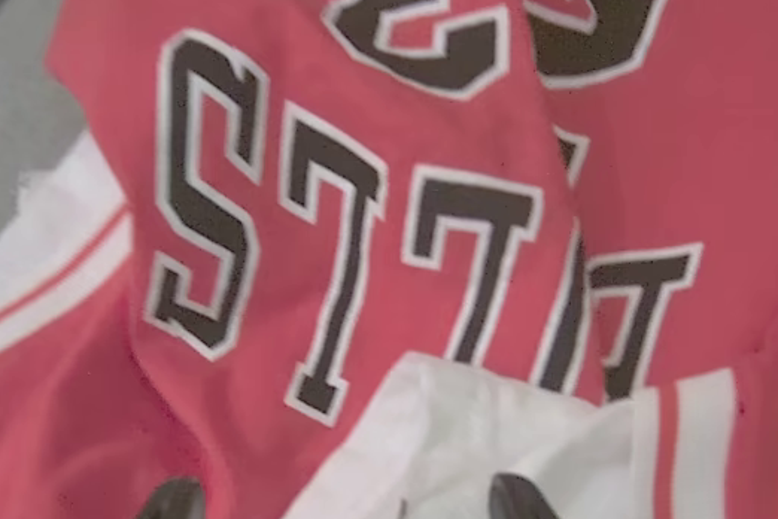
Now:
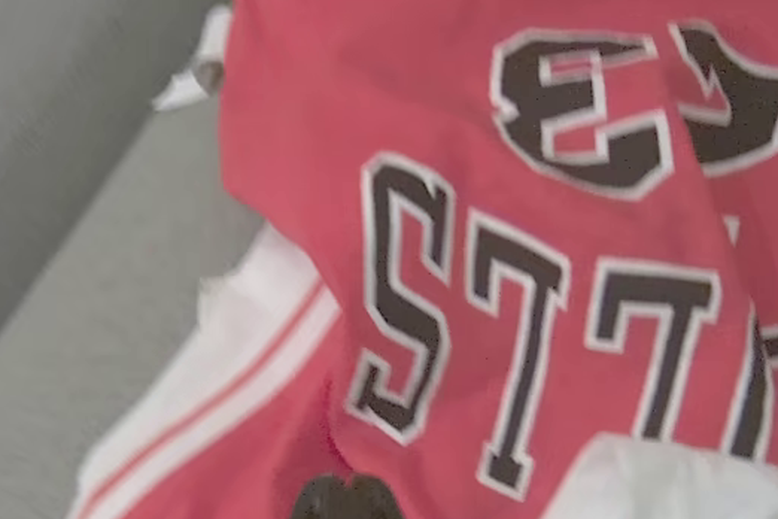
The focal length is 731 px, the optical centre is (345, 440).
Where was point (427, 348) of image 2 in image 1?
[232, 254]
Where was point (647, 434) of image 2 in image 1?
[459, 359]
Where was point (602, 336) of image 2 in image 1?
[419, 251]
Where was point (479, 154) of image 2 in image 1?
[296, 37]
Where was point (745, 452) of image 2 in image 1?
[554, 384]
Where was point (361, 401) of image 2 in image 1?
[162, 311]
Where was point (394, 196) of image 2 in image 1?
[194, 77]
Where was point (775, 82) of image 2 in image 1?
out of view
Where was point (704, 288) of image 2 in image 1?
[524, 203]
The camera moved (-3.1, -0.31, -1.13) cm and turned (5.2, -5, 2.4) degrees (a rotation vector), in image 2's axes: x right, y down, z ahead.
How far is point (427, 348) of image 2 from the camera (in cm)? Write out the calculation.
In image 1: (232, 254)
Lens distortion: small
Corrected for the turn = (232, 254) rotated by (-5.2, 5, -2.4) degrees = (292, 328)
Parallax in x = 292 - 427 = -135 px
Pixels from centre = 292 - 345 = -53 px
Depth = (focal length * move right - pixels from centre * move ahead) / parallax = (731 * (-3.1) - (-53) * (-1.13)) / (-135) = (-2266.1 - 59.89) / (-135) = -2325.99 / (-135) = 17.2 cm
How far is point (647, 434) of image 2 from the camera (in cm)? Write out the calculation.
In image 1: (459, 359)
Lens distortion: small
Corrected for the turn = (459, 359) rotated by (-5.2, 5, -2.4) degrees = (522, 419)
Parallax in x = 522 - 647 = -125 px
Pixels from centre = 522 - 345 = 177 px
Depth = (focal length * move right - pixels from centre * move ahead) / parallax = (731 * (-3.1) - 177 * (-1.13)) / (-125) = (-2266.1 - (-200.01)) / (-125) = -2066.09 / (-125) = 16.5 cm
